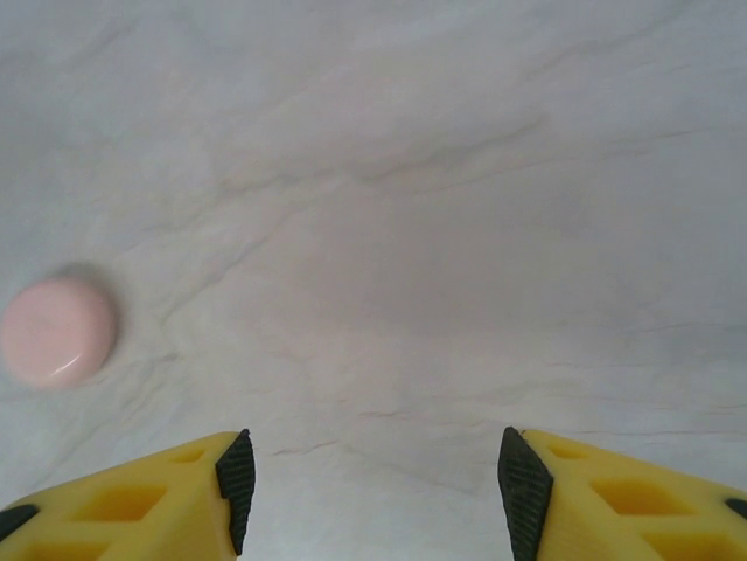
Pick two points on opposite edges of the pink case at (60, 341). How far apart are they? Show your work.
Physical span ~ 5.0 cm
Opposite edges: (60, 277), (60, 387)
Span in pixels = 387 - 277 = 110 px
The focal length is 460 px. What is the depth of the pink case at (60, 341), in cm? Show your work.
Depth = focal length * physical span / span in pixels = 460 * 5.0 / 110 = 20.9 cm
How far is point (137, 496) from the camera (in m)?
0.070
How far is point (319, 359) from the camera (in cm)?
20.2
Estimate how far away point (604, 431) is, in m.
0.185
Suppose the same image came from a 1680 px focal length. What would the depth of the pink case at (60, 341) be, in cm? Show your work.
Depth = focal length * physical span / span in pixels = 1680 * 5.0 / 110 = 76.4 cm
